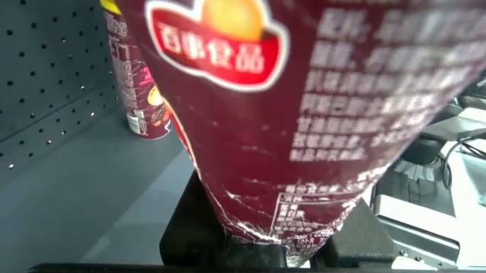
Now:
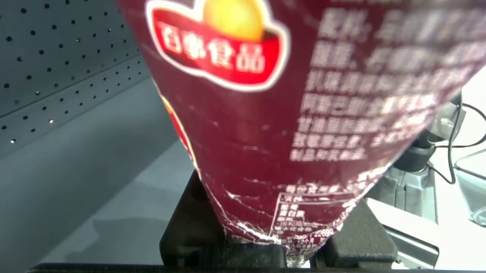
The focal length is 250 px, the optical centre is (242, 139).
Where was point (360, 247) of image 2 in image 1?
on the gripper
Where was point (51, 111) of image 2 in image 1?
[48, 132]
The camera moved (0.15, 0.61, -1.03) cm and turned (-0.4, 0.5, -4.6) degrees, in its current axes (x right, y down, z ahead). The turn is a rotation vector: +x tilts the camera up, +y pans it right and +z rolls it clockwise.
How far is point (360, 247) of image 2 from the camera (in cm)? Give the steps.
Same point in image 1: it moves with the camera, so can't triangulate
Depth by eye ≈ 6.8 cm
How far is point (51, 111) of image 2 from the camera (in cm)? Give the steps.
Same point in image 1: (48, 132)
Lens distortion: small
Without the rotation = (48, 132) rotated by (0.4, -0.5, 4.6) degrees = (46, 114)
Shift in x = 46 - 51 = -5 px, too small to triangulate
Depth by eye ≈ 31.2 cm
